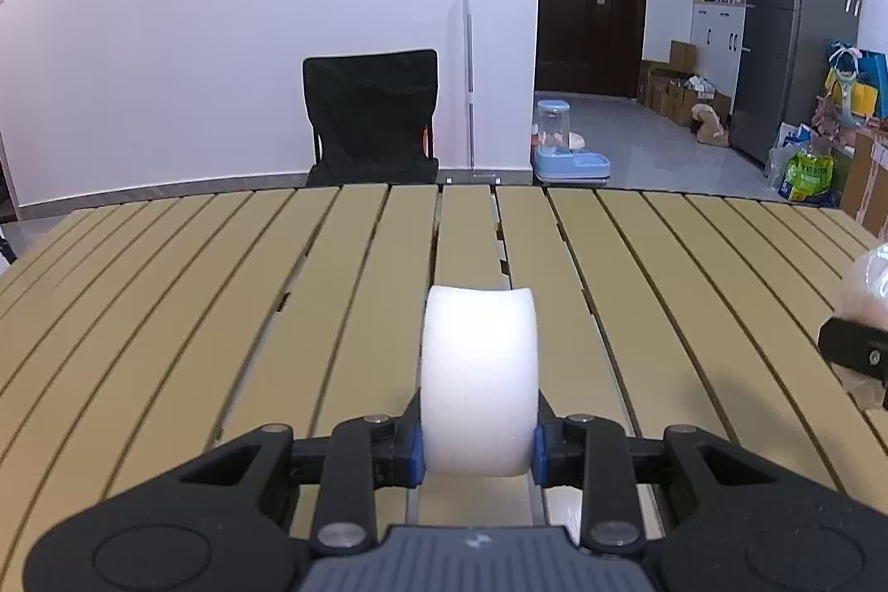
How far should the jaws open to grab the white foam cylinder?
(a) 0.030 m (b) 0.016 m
(a) 0.030 m

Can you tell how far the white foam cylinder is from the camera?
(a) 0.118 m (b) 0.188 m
(a) 0.118 m

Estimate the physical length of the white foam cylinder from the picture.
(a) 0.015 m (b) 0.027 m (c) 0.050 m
(c) 0.050 m

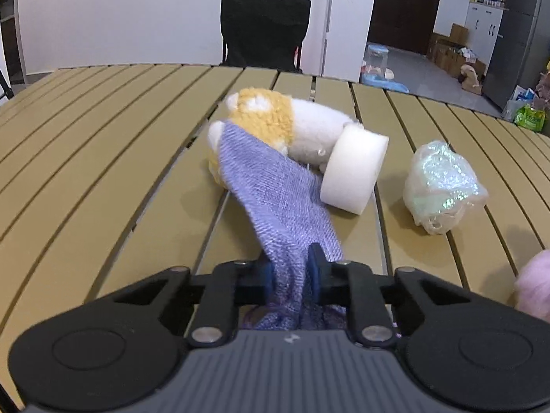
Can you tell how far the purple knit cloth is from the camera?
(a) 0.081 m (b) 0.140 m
(b) 0.140 m

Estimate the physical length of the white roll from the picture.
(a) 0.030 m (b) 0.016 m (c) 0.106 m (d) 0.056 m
(d) 0.056 m

